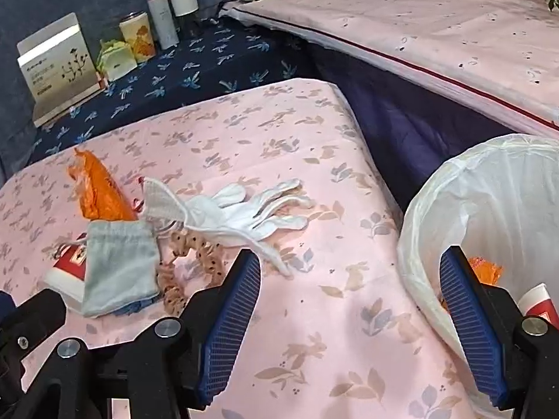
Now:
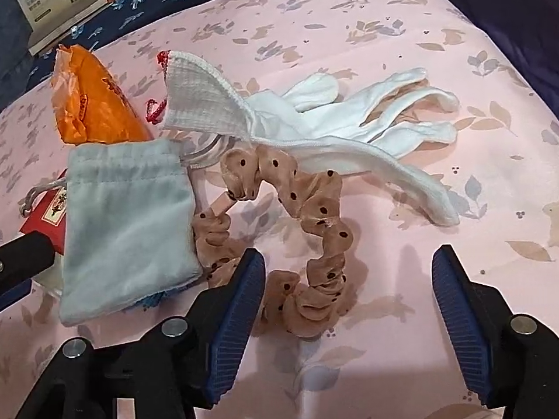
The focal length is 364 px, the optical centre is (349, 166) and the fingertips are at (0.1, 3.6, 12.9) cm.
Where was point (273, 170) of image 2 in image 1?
[192, 242]
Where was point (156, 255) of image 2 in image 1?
[136, 283]
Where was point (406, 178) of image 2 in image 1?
[261, 251]
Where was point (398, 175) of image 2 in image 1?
[258, 249]
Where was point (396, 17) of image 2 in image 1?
[296, 136]
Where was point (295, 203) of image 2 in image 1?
[200, 259]
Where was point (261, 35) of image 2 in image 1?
[209, 146]
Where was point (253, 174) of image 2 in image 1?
[183, 244]
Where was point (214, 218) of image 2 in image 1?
[166, 265]
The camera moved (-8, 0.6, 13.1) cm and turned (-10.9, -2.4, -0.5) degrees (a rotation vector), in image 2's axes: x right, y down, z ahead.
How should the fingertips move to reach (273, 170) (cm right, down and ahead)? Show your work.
In image 1: (192, 242)
Lens distortion: too large to triangulate
Depth ~ 13.4 cm
Right of the camera = (x - centre x) * depth / focal length = (273 - 349) * 13.4 / 364 = -2.8 cm
Down from the camera = (y - centre y) * depth / focal length = (170 - 166) * 13.4 / 364 = 0.1 cm
Offset = (right, down, depth) - fingertips = (-2.8, 0.1, 13.4) - (0.1, 3.6, 12.9) = (-2.9, -3.5, 0.5) cm
If I closed now, would that point be between the fingertips? no
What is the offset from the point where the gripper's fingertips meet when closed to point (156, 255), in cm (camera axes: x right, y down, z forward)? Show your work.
In image 1: (136, 283)
Lens distortion: too large to triangulate
Depth ~ 13.8 cm
Right of the camera ~ -8.4 cm
Down from the camera ~ 3.9 cm
Offset = (right, down, depth) - fingertips = (-8.4, 3.9, 13.8) - (0.1, 3.6, 12.9) = (-8.5, 0.3, 0.9) cm
If I closed now, would that point be between the fingertips? no
